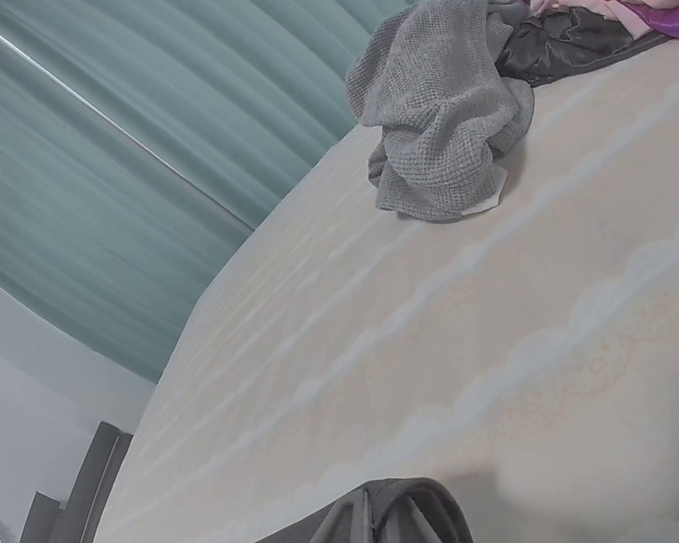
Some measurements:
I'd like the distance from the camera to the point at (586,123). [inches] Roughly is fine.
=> 6 in
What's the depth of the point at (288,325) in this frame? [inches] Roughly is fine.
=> 12 in
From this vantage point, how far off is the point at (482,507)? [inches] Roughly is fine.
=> 3 in
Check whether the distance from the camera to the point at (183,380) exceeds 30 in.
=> No
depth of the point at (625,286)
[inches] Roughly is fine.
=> 3 in
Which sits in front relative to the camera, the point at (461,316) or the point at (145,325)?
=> The point at (461,316)
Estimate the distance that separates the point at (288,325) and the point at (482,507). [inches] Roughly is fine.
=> 10 in
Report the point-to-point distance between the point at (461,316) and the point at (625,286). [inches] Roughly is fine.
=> 3 in
